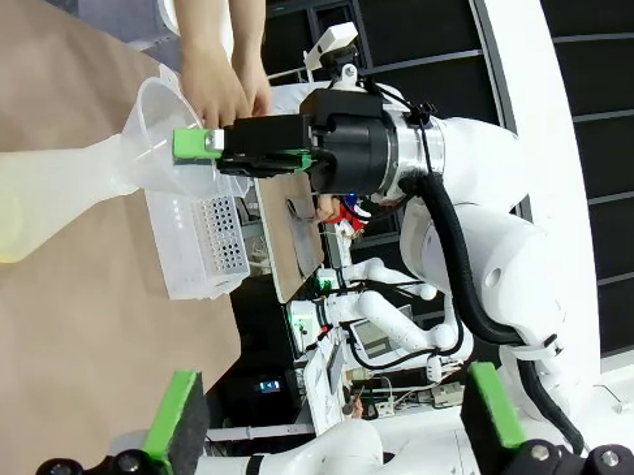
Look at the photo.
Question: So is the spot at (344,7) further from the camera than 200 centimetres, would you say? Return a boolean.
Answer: True

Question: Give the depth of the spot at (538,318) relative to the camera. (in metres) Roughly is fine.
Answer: It's about 0.36 metres away.

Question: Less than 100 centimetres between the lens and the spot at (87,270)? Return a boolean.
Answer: True

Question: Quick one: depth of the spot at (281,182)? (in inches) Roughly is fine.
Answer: The camera is 84 inches from the spot at (281,182).

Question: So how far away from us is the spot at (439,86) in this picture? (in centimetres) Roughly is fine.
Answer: Estimated at 453 centimetres.

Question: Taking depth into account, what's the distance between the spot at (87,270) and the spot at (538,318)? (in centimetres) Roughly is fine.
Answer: Just about 48 centimetres.

